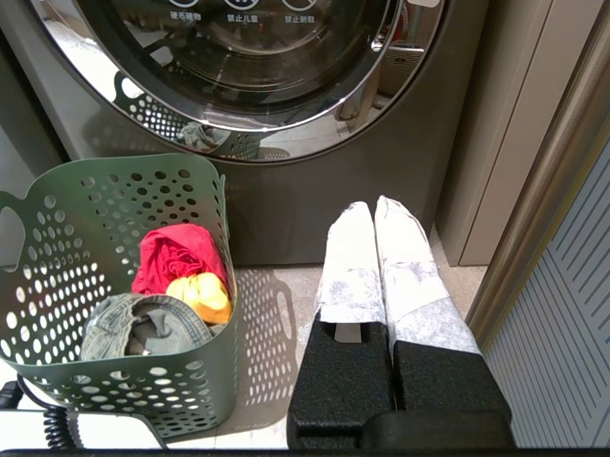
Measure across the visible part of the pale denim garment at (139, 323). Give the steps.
Physical size ≈ 17.8 cm
Endpoints: (84, 328), (201, 319)
Size in the image = √((201 − 84)² + (328 − 319)²) = 117 px
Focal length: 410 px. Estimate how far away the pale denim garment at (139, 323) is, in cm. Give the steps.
Depth = focal length × physical size / size in the image = 410 × 17.8 / 117 = 62.4 cm
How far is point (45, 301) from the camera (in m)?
0.553
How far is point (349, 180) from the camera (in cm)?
72.3
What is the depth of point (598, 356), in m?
0.322
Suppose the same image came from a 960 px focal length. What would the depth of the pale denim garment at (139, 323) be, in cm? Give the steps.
Depth = focal length × physical size / size in the image = 960 × 17.8 / 117 = 146.1 cm
